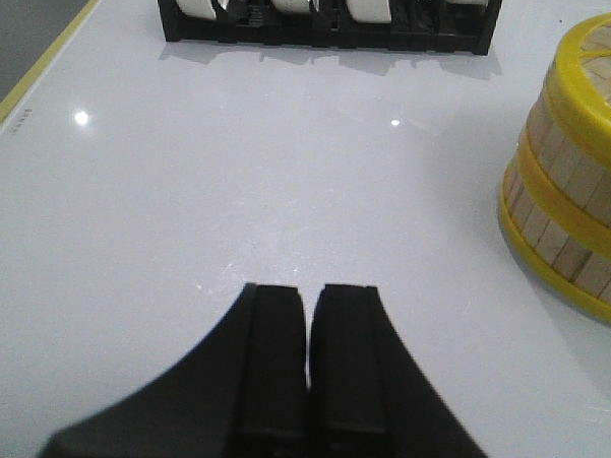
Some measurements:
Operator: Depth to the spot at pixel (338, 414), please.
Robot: 7.5 centimeters
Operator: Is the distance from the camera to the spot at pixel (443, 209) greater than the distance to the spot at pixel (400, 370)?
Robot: yes
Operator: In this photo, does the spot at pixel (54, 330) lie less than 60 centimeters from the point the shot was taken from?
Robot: yes
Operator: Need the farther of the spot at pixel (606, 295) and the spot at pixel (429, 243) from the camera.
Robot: the spot at pixel (429, 243)
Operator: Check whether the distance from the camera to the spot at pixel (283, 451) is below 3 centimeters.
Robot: no
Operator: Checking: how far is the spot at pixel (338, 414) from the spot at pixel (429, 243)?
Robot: 34.4 centimeters
